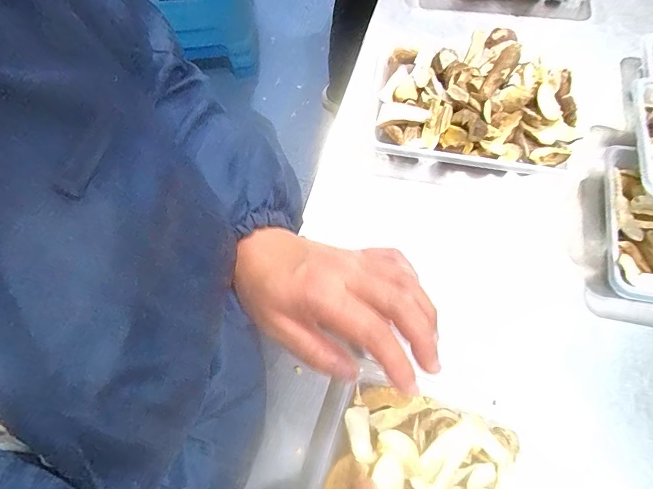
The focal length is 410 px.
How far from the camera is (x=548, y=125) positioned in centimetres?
39.9

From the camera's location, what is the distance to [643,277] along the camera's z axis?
1.134ft

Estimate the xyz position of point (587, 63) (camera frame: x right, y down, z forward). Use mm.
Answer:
(328, -227, 513)

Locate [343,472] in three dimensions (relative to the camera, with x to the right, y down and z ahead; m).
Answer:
(0.012, 0.161, 0.288)

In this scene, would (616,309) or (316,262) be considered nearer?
(316,262)

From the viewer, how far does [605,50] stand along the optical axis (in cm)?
49.5

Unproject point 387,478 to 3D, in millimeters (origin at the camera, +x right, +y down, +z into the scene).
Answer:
(42, 161, 280)

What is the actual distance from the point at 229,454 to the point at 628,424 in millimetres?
309

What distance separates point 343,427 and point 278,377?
0.230ft

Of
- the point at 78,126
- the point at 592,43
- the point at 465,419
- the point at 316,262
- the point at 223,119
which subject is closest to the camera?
the point at 78,126

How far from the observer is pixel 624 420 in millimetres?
327

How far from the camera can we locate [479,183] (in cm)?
42.1

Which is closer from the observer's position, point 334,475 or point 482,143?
point 334,475

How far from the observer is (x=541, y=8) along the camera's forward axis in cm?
48.5

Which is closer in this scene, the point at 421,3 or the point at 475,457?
the point at 475,457

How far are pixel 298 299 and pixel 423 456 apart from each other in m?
0.149

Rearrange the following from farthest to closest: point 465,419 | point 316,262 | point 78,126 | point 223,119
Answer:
1. point 223,119
2. point 465,419
3. point 316,262
4. point 78,126

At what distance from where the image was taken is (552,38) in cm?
50.2

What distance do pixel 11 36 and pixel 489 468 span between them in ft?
1.188

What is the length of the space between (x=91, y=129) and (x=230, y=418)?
0.641 ft

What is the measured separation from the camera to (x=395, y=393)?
306 millimetres

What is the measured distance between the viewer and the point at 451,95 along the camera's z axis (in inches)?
15.33

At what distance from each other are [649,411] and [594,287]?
104 millimetres
